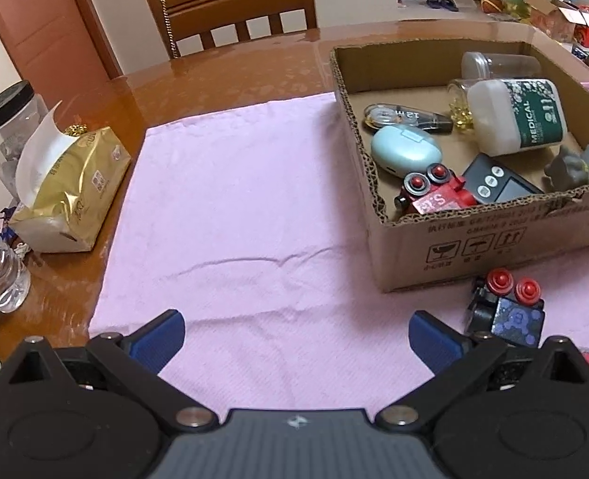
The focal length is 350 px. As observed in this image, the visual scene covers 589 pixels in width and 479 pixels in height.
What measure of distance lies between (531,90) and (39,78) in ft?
5.894

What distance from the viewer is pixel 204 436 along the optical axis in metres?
0.055

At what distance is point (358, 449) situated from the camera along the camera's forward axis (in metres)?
0.052

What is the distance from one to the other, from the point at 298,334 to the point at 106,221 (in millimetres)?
237

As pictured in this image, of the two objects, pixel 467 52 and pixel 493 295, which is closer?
pixel 493 295

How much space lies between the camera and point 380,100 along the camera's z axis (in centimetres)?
35.1

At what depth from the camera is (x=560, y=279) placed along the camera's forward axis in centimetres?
20.9

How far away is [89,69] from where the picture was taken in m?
1.598

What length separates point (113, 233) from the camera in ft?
1.032

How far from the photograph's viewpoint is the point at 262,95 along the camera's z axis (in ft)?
1.367

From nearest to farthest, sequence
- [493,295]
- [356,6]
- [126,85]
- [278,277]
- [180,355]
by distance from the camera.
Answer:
[493,295] → [180,355] → [278,277] → [126,85] → [356,6]

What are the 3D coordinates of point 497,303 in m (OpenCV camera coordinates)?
(0.125, 0.040, 0.188)

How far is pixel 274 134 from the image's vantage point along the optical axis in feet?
1.172

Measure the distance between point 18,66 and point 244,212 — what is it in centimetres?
150.1

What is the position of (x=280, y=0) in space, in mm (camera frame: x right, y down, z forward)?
(-34, -553, 676)

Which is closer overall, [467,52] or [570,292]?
[570,292]

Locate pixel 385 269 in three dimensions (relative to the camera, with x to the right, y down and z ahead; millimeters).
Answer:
(55, 18, 208)

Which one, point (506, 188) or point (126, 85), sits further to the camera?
point (126, 85)

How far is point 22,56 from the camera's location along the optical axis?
41.09 inches

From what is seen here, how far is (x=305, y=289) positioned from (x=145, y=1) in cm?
212.0

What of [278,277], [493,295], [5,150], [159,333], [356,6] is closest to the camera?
[159,333]

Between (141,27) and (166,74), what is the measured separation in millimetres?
1691

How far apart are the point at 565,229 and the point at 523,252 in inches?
1.46
